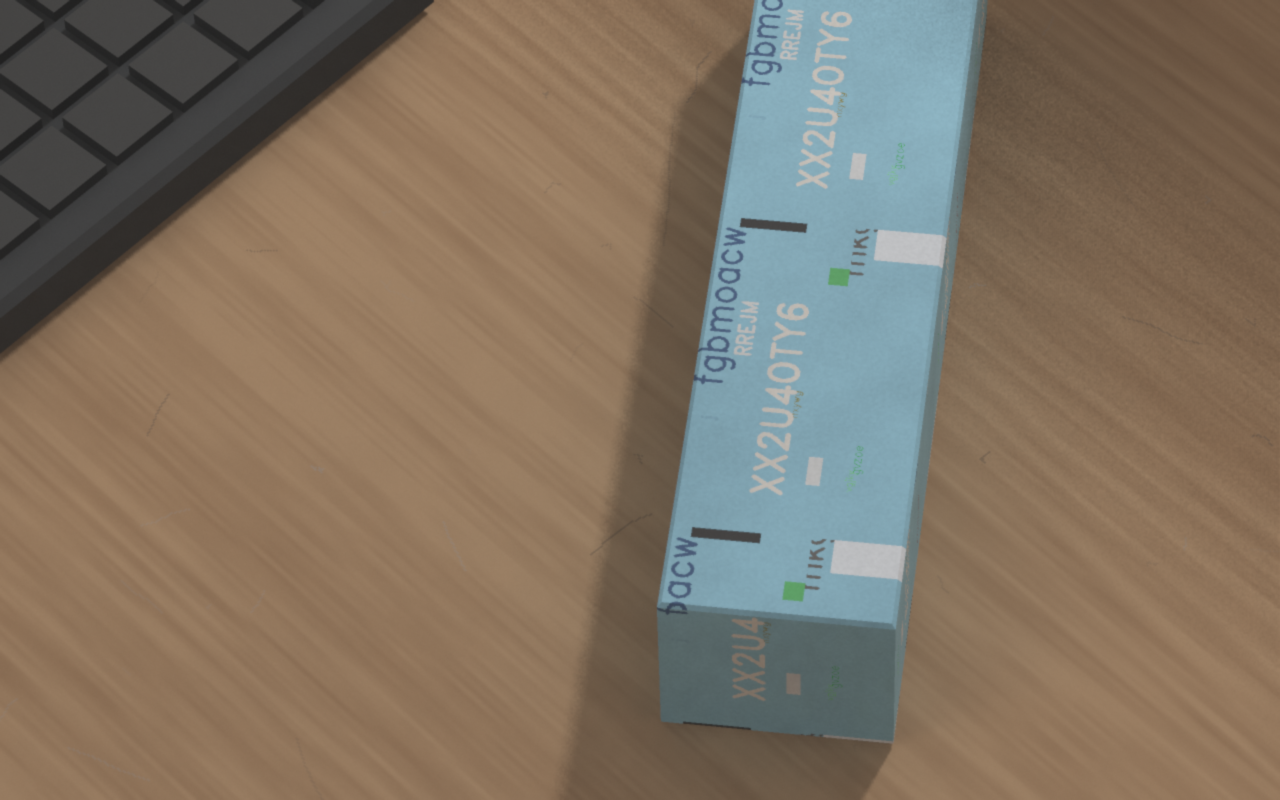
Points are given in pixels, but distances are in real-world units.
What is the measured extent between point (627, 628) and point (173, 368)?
0.11 m

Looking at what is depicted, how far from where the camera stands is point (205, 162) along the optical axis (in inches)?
47.84

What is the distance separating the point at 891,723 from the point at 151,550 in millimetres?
152

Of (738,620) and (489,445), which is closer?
(738,620)

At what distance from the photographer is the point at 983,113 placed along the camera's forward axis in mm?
1231

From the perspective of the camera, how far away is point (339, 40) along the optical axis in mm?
1231

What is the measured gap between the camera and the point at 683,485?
1124mm

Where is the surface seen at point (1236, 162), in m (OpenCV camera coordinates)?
(0.123, -0.049, 1.221)

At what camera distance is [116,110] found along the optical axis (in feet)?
3.98

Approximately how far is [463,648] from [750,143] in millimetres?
117

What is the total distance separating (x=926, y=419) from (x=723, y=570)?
60 mm

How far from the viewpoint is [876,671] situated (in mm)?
1114

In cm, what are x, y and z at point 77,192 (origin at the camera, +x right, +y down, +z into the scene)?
(-11.4, -4.2, 120.2)

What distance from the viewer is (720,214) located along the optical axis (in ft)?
3.83

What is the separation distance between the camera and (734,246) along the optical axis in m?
1.16

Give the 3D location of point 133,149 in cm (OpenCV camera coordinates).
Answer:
(-10.3, -5.1, 121.0)

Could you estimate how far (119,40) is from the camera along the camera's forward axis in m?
1.23

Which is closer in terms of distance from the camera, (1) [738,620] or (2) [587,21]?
(1) [738,620]

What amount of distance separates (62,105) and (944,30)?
7.16 inches
